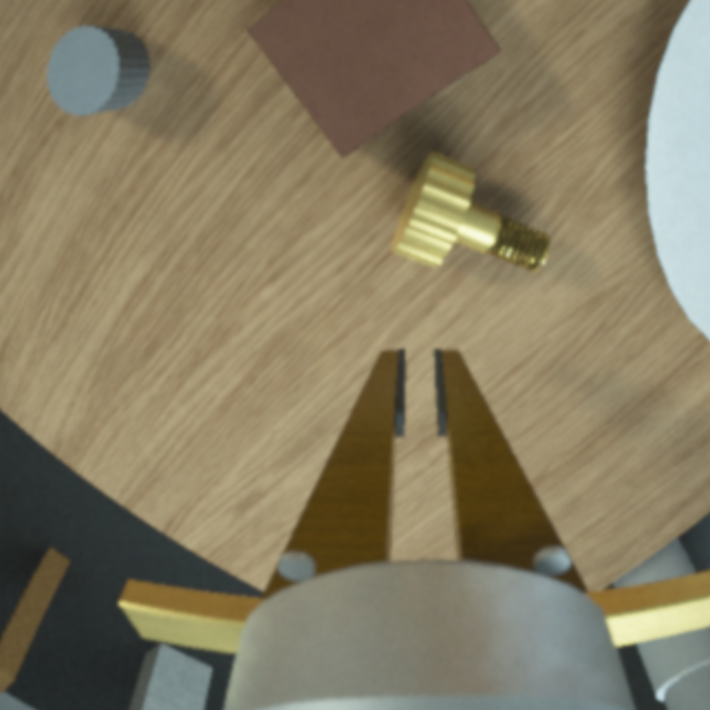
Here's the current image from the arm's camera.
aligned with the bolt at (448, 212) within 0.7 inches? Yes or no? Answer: no
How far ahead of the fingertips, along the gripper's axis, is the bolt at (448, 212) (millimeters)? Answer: About 27 millimeters.
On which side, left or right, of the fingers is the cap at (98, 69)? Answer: Pretty sure it's left.
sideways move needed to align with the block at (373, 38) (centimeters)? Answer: About 1.3 centimeters left.
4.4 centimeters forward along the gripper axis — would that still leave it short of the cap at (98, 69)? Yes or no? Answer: no
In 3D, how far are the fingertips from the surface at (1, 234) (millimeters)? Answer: About 209 millimeters from the surface at (1, 234).
